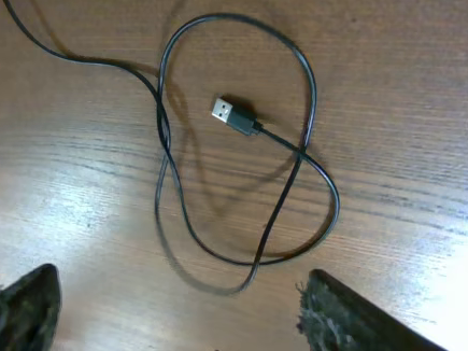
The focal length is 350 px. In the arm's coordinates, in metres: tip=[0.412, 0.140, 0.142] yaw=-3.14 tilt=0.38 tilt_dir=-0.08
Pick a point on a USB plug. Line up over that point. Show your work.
USB plug: at (232, 114)
Where the gripper would land: (271, 129)
Gap right in the picture ≈ -0.024 m
Gap up in the picture ≈ 0.007 m
Picture right, in the arm's axes = (cos(yaw), sin(yaw)) = (cos(-3.14), sin(-3.14)) = (-1.000, -0.002)
Picture up, in the arm's axes = (-sin(yaw), cos(yaw)) = (0.002, -1.000)
Move = gap right × picture right + gap up × picture up = -0.024 × (-1.000, -0.002) + 0.007 × (0.002, -1.000) = (0.024, -0.007) m
Goal = tip + move = (0.412, 0.140) + (0.024, -0.007) = (0.436, 0.133) m
Length of the move = √(0.024² + (-0.007)²) = 0.025 m
Lined up before the move (within 0.02 m)? 0.025 ≥ 0.02, so no
